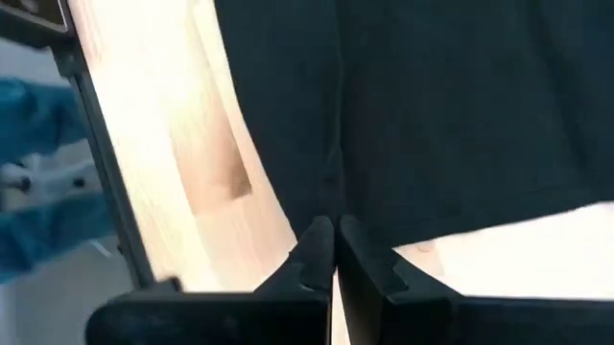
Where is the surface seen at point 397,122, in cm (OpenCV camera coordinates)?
(5.0, -3.0, 17.2)

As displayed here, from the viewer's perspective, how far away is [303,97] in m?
0.184

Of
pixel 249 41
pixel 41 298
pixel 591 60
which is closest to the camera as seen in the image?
pixel 591 60

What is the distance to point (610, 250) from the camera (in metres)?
0.157

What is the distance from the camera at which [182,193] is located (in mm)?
211

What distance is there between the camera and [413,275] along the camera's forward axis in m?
0.065

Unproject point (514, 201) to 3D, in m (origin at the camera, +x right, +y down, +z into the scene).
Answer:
(0.109, 0.014, 0.161)

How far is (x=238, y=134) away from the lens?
0.660 ft

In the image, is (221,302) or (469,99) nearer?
(221,302)

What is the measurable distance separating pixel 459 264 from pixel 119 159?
234mm

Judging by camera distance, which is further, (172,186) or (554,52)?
(172,186)

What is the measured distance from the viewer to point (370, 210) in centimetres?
17.3

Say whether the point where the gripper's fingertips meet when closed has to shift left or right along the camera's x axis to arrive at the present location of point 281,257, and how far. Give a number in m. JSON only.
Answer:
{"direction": "left", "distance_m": 0.027}

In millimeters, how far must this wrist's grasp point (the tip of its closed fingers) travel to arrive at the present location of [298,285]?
51

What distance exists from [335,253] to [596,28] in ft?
0.582

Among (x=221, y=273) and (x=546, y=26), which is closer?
(x=546, y=26)

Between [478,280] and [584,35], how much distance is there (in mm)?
136

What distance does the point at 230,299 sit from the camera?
0.113 ft

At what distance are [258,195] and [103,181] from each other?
12.2cm

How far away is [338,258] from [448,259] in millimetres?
111

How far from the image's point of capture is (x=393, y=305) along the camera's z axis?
0.180ft

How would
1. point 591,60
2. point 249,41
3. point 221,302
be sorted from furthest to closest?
1. point 249,41
2. point 591,60
3. point 221,302

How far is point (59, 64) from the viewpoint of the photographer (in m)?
0.227

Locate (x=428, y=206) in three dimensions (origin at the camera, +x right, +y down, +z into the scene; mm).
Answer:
(66, 17, 168)

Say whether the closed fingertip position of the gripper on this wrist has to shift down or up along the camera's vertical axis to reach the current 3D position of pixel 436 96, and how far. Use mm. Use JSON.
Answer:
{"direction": "up", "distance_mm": 62}

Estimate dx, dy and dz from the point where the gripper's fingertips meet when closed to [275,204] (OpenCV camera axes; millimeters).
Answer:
(-30, 0, 88)

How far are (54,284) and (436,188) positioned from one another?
1639mm
